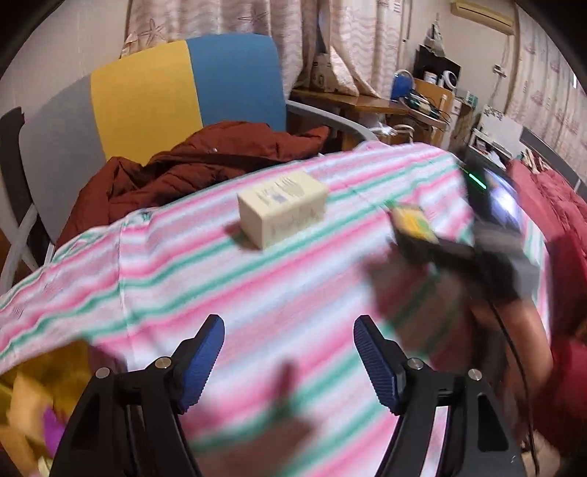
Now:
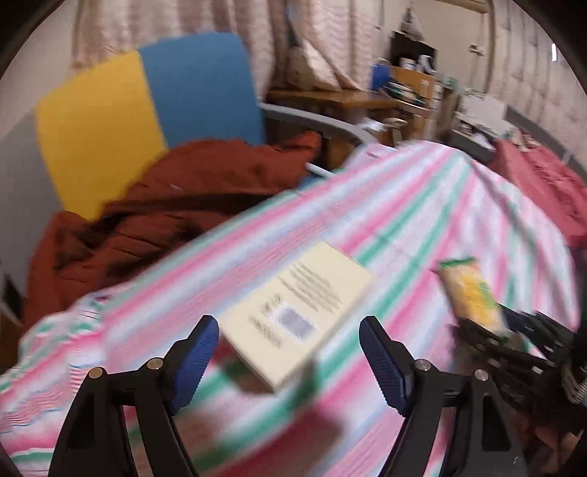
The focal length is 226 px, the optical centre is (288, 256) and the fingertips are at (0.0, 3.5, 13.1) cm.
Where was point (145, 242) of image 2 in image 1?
[187, 182]
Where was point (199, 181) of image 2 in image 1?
[230, 146]
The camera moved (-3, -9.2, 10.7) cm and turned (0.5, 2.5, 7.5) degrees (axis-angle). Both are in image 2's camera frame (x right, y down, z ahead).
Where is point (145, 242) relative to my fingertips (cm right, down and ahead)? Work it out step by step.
In image 1: (187, 182)
Lens distortion: too large to triangulate
Depth by eye ≈ 26.9 cm
Right of the camera ≈ -19.8 cm
Down from the camera ≈ -2.0 cm
Offset = (right, down, depth) − fingertips = (-19.8, -2.0, 26.9) − (0.0, 3.5, 13.1) = (-19.8, -5.5, 13.8) cm
Between the fingers? no
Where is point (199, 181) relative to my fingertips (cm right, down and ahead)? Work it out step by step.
In image 1: (230, 146)
Lens distortion: too large to triangulate
Depth by eye ≈ 30.4 cm
Right of the camera ≈ -13.2 cm
Down from the camera ≈ -11.2 cm
Offset = (right, down, depth) − fingertips = (-13.2, -11.2, 30.4) − (0.0, 3.5, 13.1) = (-13.2, -14.7, 17.3) cm
Between the fingers? no
